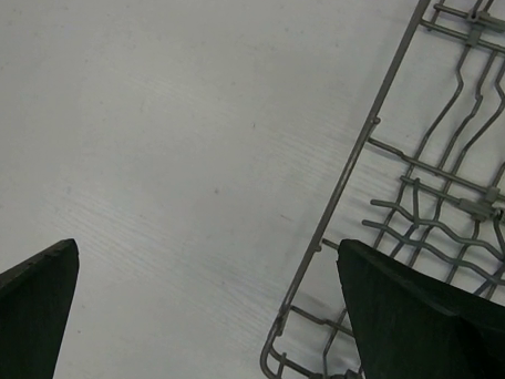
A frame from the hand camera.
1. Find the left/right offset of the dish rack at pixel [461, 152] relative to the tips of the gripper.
19.1 centimeters right
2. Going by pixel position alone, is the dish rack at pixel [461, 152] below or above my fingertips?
above
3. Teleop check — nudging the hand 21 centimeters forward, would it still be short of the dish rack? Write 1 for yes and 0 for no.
0
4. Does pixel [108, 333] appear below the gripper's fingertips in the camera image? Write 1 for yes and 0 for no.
1
